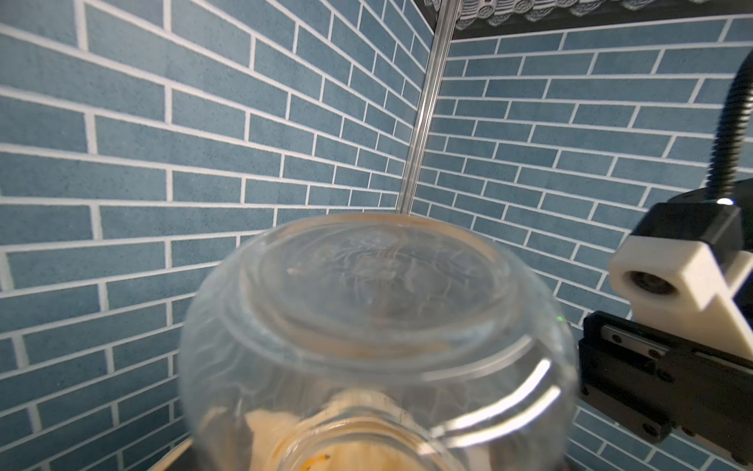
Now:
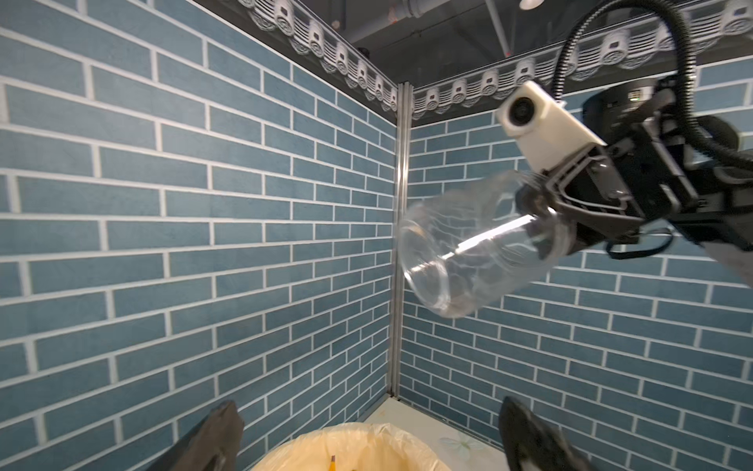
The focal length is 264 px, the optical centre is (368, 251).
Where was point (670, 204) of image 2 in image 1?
moved
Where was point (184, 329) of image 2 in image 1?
[122, 231]
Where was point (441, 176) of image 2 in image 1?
[476, 111]
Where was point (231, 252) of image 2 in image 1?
[198, 139]
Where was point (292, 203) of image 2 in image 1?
[290, 94]
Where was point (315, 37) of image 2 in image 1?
out of view
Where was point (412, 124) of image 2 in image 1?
[454, 34]
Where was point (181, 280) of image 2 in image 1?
[118, 161]
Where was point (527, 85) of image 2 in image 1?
moved
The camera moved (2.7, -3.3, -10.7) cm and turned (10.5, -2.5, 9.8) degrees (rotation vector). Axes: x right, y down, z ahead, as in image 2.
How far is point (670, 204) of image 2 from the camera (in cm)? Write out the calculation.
Same point in image 1: it moved, so can't triangulate
Depth by eye ≈ 16.1 cm
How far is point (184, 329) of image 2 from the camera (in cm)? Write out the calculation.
Same point in image 1: (122, 231)
Lens distortion: small
Corrected for the turn = (122, 231) rotated by (-10.5, 2.5, -9.8) degrees = (143, 320)
Shift in x = 143 - 184 = -41 px
Pixels from centre = 143 - 368 = -225 px
Depth = (focal length · move right - pixels from centre · move ahead) / shift = (264 · 2.7 - (-225) · (-10.7)) / (-41) = (712.8 - 2407.5) / (-41) = -1694.7 / (-41) = 41.3 cm
